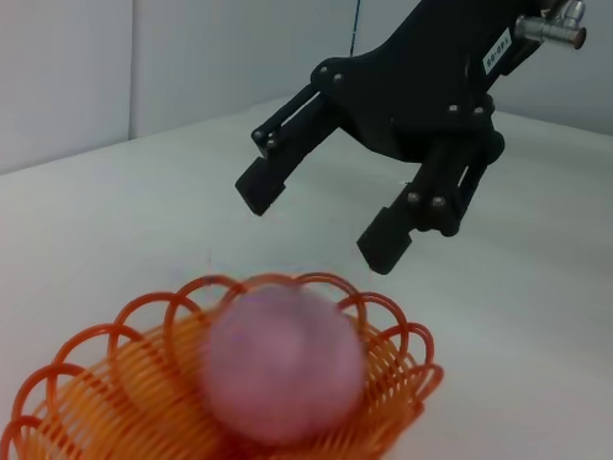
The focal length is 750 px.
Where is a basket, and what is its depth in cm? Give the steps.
Pixel: (135, 407)
Edge pixels: (46, 366), (438, 366)
Size in pixels = 438 - 46 = 392 px
True size ~ 15.4 cm
Distance from the camera = focal length * true size / size in pixels = 750 * 15.4 / 392 = 29.5 cm
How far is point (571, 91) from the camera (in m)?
0.804
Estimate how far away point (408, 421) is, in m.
0.269
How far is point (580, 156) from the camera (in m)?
0.713
